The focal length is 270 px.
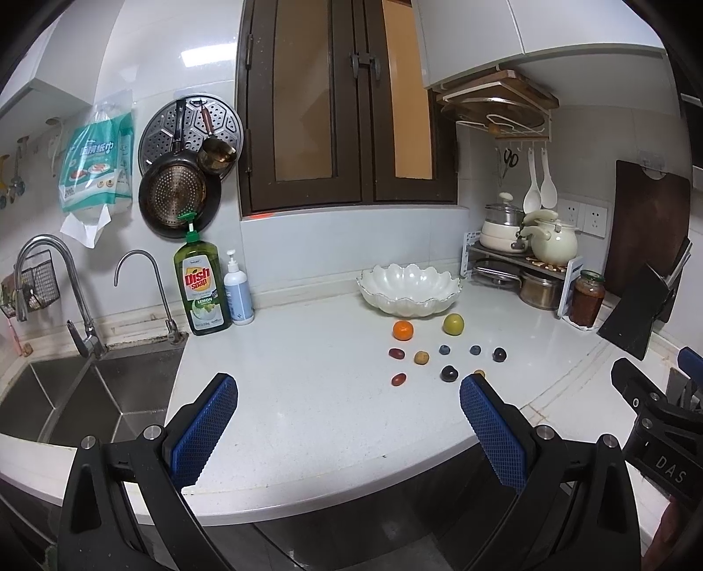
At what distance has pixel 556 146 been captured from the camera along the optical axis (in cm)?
58.9

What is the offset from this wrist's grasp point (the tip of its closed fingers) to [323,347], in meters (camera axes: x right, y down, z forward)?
(-0.054, 0.068, 0.426)

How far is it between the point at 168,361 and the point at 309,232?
504 mm

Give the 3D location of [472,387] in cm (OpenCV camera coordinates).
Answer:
(5.2, 3.7, 10.0)

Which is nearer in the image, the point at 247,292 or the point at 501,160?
the point at 247,292

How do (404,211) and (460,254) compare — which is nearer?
(404,211)

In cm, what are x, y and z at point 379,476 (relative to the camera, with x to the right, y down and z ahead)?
(3.7, 21.9, 27.7)

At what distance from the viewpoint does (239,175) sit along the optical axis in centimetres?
65.4

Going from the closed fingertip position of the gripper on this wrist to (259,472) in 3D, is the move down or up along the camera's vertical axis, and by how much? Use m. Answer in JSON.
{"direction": "down", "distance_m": 0.188}

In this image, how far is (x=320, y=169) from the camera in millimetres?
757

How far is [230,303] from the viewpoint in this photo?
0.63 meters

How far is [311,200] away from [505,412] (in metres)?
0.78

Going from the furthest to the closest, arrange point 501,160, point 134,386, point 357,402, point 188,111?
1. point 501,160
2. point 188,111
3. point 134,386
4. point 357,402

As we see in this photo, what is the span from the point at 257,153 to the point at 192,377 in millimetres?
607

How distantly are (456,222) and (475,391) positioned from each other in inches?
36.15

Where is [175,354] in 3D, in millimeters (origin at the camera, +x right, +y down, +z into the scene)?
(-426, 138, 554)

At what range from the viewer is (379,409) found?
1.279 ft

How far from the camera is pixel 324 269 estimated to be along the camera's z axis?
2.582ft

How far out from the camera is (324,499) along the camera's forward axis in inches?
10.04

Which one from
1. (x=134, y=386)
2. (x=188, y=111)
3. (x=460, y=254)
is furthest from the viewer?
(x=460, y=254)

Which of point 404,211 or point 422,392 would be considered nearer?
point 422,392

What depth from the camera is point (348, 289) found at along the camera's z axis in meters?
0.82

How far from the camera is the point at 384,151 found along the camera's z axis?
2.562 feet

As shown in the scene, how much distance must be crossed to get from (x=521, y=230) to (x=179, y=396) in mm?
987

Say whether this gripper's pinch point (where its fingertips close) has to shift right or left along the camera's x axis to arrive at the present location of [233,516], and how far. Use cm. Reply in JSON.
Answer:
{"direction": "left", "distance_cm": 13.6}

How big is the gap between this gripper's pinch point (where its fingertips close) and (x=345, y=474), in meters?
0.24

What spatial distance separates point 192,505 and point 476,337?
61.2cm
